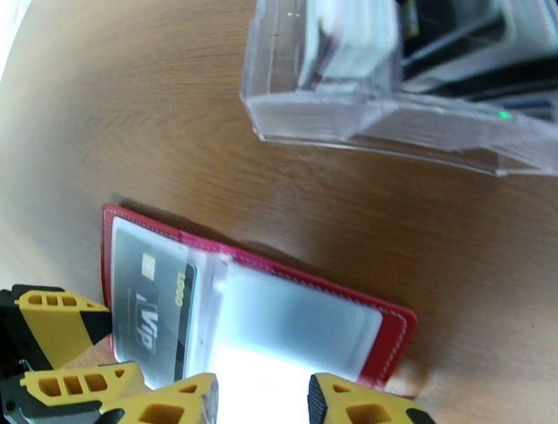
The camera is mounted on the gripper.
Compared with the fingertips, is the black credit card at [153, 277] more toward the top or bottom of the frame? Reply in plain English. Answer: The black credit card at [153, 277] is nearer the top of the frame than the fingertips.
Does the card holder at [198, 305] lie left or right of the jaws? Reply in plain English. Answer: Left, I think.
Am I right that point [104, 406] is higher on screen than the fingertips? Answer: No.
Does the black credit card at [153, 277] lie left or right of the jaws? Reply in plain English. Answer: Left, I think.
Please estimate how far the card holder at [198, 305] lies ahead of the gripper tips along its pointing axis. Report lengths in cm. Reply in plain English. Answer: 3.4 centimeters ahead.
